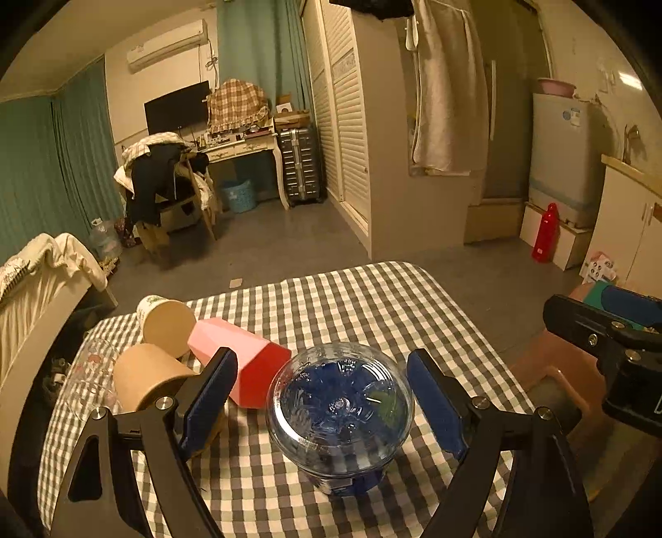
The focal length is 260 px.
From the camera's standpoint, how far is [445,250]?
1.393 metres

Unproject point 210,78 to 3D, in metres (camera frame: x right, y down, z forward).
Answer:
(-1.106, -2.037, 1.725)

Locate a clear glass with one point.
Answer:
(89, 377)

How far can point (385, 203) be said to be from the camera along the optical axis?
1183 millimetres

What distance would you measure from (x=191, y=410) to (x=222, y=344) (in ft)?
0.479

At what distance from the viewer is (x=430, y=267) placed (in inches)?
49.88

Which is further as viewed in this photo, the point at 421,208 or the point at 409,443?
the point at 421,208

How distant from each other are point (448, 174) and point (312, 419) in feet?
4.550

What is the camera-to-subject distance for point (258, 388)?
0.642 feet

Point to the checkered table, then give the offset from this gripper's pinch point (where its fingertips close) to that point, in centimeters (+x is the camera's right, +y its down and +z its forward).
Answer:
(364, 302), offset (5.4, -1.1, 18.8)

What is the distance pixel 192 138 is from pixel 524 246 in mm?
3057

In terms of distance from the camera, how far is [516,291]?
102.5 centimetres

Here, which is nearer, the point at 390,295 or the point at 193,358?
the point at 193,358

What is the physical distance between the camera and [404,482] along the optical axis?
0.464 ft

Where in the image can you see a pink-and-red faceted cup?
(240, 364)

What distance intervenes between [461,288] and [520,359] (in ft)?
1.544

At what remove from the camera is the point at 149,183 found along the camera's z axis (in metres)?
1.158

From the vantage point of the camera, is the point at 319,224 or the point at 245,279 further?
the point at 319,224

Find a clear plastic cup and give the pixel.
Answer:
[340, 408]

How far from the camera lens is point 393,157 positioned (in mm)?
1050

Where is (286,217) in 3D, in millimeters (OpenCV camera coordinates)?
(-299, -566, 2112)
